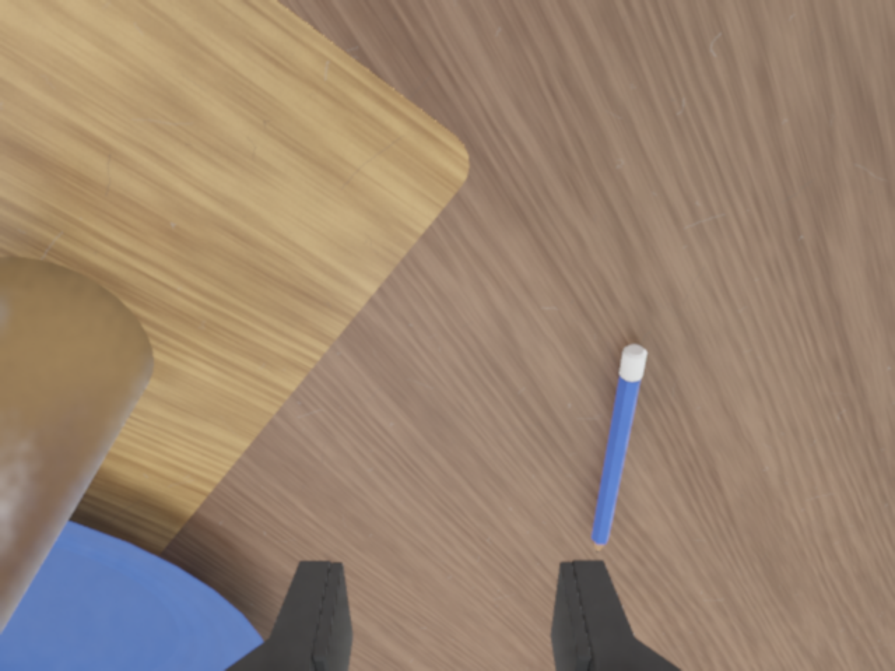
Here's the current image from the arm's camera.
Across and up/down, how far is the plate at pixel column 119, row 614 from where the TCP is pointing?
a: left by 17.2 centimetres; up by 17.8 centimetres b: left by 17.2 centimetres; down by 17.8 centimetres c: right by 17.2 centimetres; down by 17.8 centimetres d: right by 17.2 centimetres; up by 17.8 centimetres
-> b: left by 17.2 centimetres; down by 17.8 centimetres
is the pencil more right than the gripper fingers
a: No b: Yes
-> b: Yes
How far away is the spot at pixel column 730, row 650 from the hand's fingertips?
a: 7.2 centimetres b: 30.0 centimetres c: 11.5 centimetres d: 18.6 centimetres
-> b: 30.0 centimetres
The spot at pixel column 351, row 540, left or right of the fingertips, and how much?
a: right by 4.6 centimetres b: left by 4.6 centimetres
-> b: left by 4.6 centimetres
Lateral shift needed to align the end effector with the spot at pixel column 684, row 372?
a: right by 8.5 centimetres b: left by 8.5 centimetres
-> a: right by 8.5 centimetres
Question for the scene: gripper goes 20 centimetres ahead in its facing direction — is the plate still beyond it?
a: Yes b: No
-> b: No
